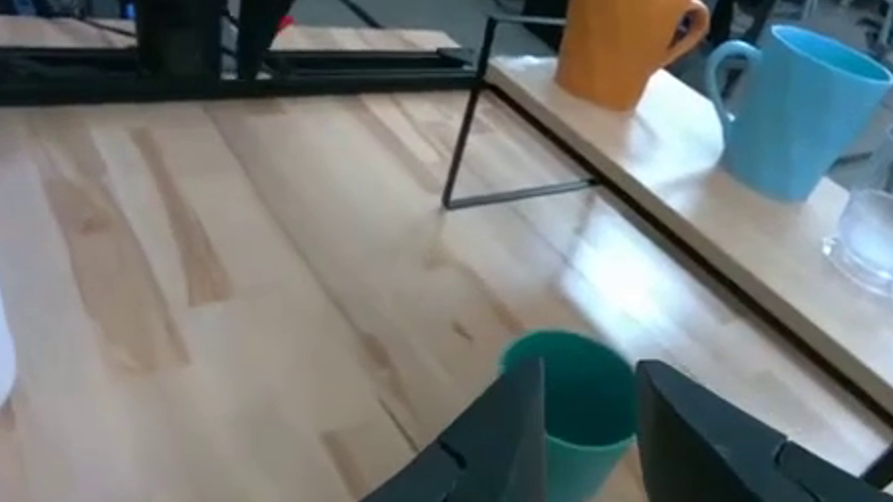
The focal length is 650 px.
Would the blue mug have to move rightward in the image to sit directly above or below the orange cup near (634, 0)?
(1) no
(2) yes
1
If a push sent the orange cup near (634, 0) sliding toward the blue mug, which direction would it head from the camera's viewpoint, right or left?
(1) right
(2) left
1
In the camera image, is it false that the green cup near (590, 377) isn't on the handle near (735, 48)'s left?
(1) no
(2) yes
2
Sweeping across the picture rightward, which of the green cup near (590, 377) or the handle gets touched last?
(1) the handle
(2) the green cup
1
